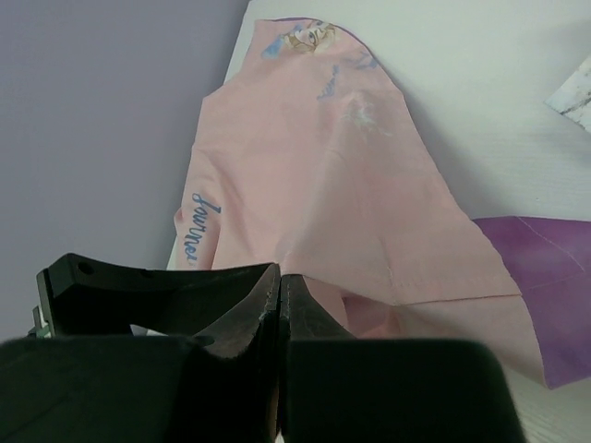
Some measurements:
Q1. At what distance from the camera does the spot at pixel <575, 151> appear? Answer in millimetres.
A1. ~246mm.

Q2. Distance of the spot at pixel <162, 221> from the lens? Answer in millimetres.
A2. ~686mm.

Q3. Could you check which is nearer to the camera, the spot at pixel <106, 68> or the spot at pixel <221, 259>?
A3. The spot at pixel <221, 259>.

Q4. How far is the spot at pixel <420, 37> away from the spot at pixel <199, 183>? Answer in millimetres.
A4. ~361mm.

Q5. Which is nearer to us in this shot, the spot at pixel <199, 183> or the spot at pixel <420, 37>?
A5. The spot at pixel <420, 37>.

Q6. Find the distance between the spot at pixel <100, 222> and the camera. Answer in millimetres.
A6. ~622mm.

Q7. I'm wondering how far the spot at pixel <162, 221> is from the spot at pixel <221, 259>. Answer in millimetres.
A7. ~261mm.

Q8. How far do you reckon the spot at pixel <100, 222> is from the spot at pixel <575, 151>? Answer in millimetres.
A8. ~650mm.

